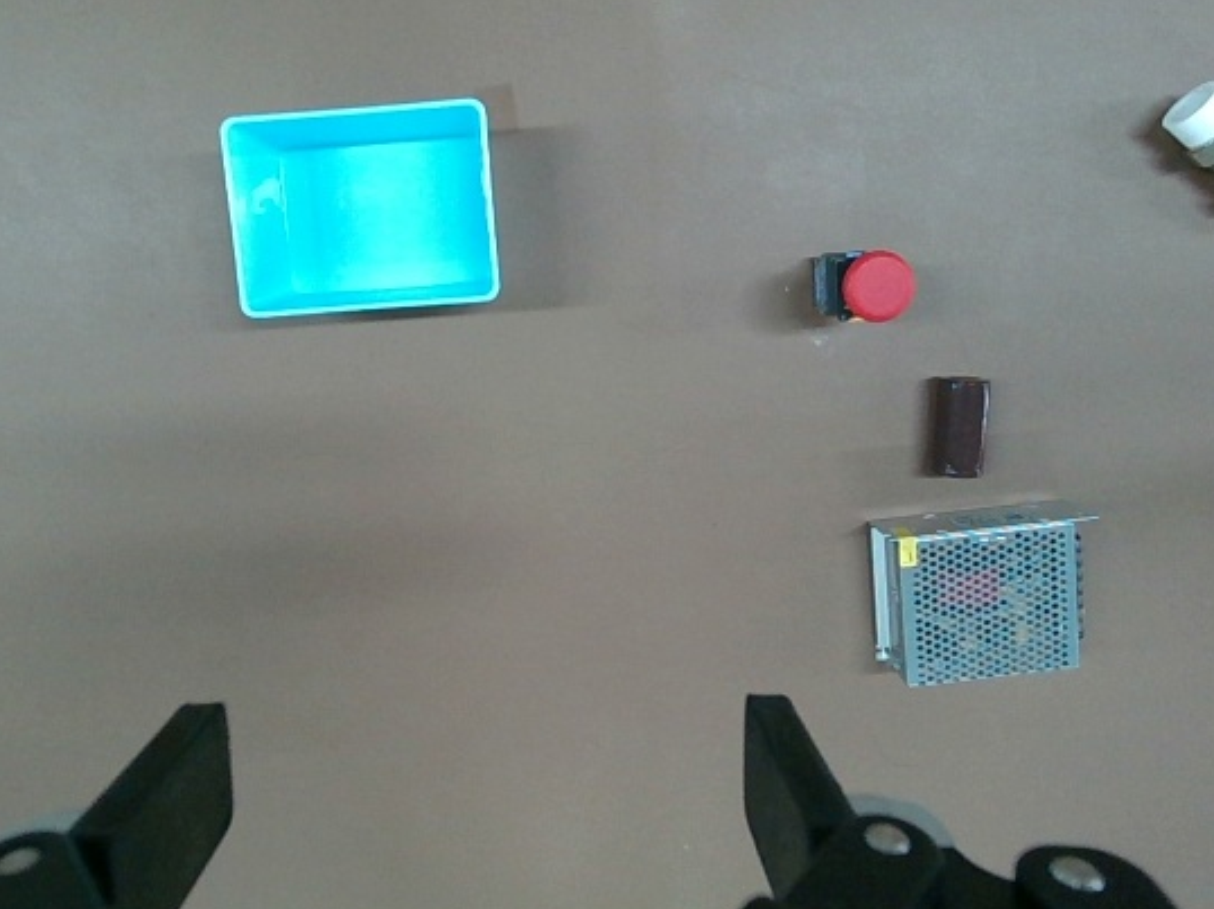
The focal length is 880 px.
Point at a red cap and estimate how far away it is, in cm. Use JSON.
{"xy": [878, 287], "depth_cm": 47.5}
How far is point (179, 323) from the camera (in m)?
0.555
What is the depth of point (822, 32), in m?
0.528
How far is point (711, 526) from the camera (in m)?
0.574
